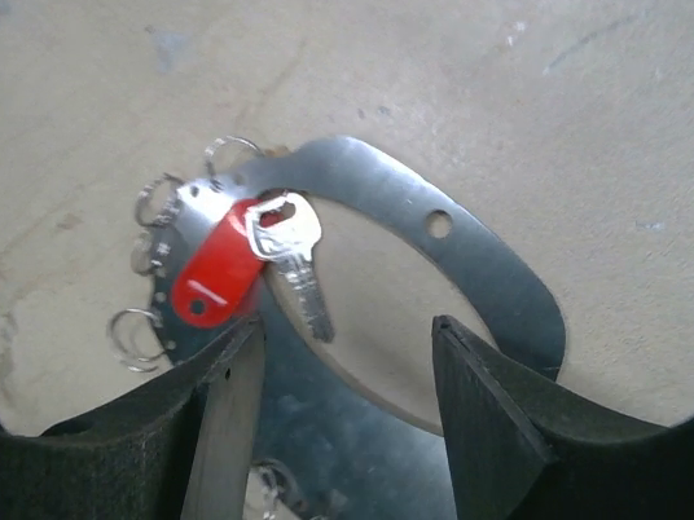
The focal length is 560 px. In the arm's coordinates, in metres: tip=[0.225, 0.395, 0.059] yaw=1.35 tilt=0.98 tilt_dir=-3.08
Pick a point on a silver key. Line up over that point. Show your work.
Silver key: at (282, 242)
Spot straight below the gripper: (397, 347)
Gap right in the image ~ -0.041 m
Gap up in the image ~ 0.037 m
Image right, in the arm's axes = (cos(yaw), sin(yaw)) = (cos(1.35), sin(1.35)) = (0.219, 0.976)
Image up, in the arm's axes = (-sin(yaw), cos(yaw)) = (-0.976, 0.219)
Move = gap right * image right + gap up * image up = -0.041 * (0.219, 0.976) + 0.037 * (-0.976, 0.219) = (-0.045, -0.032) m
New position = tip + move = (0.225, 0.395) + (-0.045, -0.032) = (0.180, 0.363) m
Distance to move = sqrt((-0.045)**2 + (-0.032)**2) = 0.055 m
Lined up before the move (within 0.02 m)? 0.055 >= 0.02, so no
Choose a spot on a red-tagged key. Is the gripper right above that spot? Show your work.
Red-tagged key: at (222, 270)
Spot straight below the gripper: (397, 347)
Gap right in the image ~ -0.058 m
Gap up in the image ~ 0.026 m
Image right, in the arm's axes = (cos(yaw), sin(yaw)) = (cos(1.35), sin(1.35)) = (0.219, 0.976)
Image up, in the arm's axes = (-sin(yaw), cos(yaw)) = (-0.976, 0.219)
Move = gap right * image right + gap up * image up = -0.058 * (0.219, 0.976) + 0.026 * (-0.976, 0.219) = (-0.038, -0.051) m
New position = tip + move = (0.225, 0.395) + (-0.038, -0.051) = (0.187, 0.344) m
Distance to move = sqrt((-0.038)**2 + (-0.051)**2) = 0.064 m
Lined up (within 0.02 m)? 0.064 >= 0.02, so no
